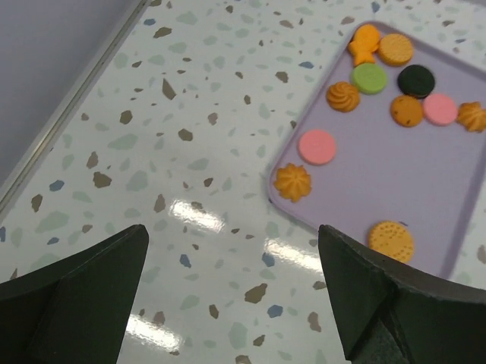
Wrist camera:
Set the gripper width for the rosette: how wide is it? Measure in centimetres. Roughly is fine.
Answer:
about 4 cm
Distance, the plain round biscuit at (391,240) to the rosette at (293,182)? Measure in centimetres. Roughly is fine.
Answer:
about 12 cm
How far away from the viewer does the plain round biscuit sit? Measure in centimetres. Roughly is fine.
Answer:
about 31 cm
